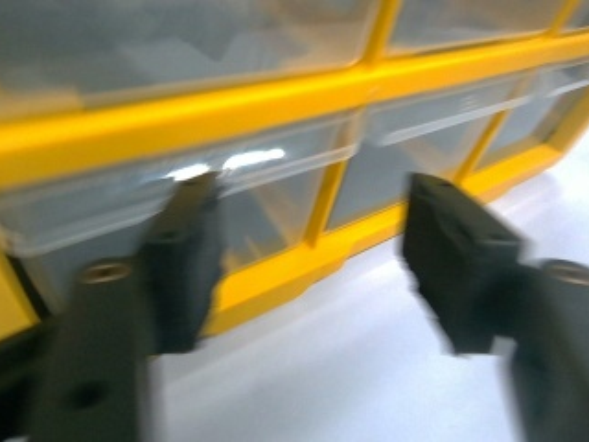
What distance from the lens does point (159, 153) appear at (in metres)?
0.107

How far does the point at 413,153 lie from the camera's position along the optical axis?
8.27 inches

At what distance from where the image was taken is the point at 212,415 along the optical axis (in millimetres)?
165

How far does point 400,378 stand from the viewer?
19.2cm

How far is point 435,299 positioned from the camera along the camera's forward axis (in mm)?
93

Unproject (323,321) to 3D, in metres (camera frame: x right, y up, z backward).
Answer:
(0.014, -0.052, -0.206)

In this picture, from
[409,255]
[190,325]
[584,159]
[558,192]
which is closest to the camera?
[190,325]

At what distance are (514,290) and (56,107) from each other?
0.347 ft

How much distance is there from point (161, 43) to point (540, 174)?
1.143 ft

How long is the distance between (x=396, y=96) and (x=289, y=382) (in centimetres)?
13.0

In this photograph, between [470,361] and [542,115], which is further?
[542,115]

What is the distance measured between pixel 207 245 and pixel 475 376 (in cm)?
17.0

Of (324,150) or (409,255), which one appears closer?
(409,255)

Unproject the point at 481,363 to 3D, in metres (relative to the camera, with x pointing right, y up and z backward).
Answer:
(0.095, -0.073, -0.205)

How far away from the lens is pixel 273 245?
189 mm

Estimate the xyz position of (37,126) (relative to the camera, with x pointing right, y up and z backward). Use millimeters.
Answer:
(-57, 21, -87)

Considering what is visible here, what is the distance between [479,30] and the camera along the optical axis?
0.542 feet

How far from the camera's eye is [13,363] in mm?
67

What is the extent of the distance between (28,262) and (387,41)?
0.132 m

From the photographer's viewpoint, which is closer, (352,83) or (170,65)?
(170,65)

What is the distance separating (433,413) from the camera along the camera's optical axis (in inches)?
7.20

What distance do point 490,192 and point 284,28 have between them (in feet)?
0.733

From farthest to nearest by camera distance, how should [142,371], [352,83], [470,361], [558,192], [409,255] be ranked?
[558,192] > [470,361] > [352,83] > [409,255] > [142,371]
